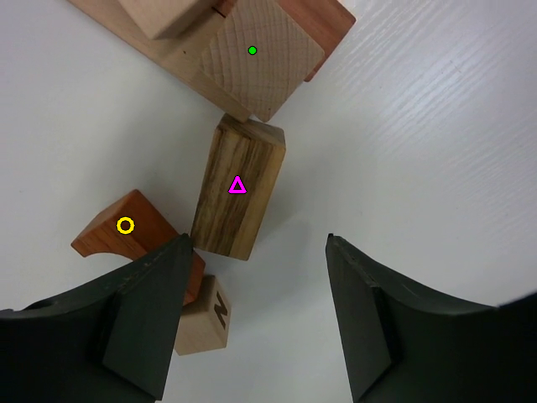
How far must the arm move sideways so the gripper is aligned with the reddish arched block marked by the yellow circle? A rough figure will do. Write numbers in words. Left: sixty millimetres
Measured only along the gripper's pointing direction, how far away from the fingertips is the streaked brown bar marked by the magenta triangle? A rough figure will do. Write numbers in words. Thirteen millimetres
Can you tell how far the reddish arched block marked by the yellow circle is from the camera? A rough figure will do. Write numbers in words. One hundred fifty millimetres
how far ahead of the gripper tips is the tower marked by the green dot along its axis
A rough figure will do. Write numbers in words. Eighteen millimetres
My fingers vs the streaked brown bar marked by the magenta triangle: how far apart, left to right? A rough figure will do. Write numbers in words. Left: seven millimetres
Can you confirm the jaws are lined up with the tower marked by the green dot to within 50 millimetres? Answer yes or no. No
